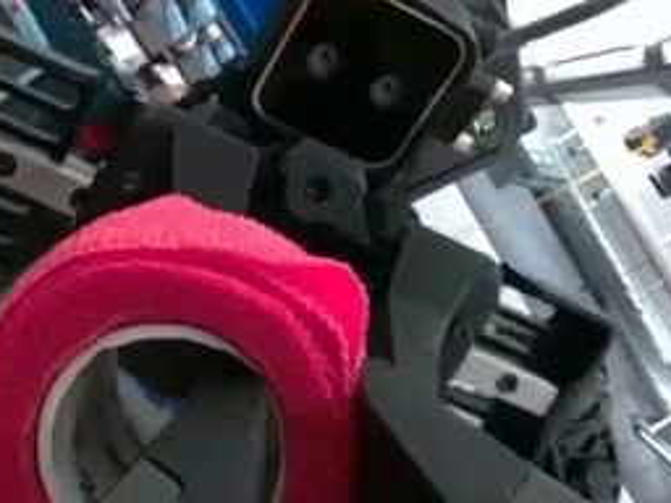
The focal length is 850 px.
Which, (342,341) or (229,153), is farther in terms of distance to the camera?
(229,153)

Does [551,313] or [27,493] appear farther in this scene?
[551,313]

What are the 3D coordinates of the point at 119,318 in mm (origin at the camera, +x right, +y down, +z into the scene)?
(-24, 7, 92)

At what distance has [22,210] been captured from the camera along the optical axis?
0.196 meters

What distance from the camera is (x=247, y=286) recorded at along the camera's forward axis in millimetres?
91

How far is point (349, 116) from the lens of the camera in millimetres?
220

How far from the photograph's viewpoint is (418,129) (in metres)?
0.223

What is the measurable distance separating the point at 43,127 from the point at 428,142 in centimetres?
9.9

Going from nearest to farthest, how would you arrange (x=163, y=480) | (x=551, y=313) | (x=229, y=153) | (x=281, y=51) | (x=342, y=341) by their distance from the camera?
(x=163, y=480)
(x=342, y=341)
(x=229, y=153)
(x=281, y=51)
(x=551, y=313)

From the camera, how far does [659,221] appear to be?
430.3cm

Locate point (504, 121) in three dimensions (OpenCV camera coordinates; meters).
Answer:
(0.056, -0.044, 0.298)

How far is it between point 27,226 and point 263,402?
130mm

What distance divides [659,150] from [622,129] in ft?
0.652

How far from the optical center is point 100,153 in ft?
0.638

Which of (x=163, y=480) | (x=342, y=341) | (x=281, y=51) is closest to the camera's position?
(x=163, y=480)

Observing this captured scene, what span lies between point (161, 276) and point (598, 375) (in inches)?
7.05

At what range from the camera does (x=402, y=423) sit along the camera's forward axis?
0.086m

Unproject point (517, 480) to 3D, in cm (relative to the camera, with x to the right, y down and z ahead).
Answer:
(1.5, 1.9, 7.4)

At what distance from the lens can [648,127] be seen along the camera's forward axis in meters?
4.226

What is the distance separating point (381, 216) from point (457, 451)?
0.138 m

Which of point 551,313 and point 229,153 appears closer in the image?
point 229,153

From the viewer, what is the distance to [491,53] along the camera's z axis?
0.218 metres

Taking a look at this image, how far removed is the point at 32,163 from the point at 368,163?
0.284 ft
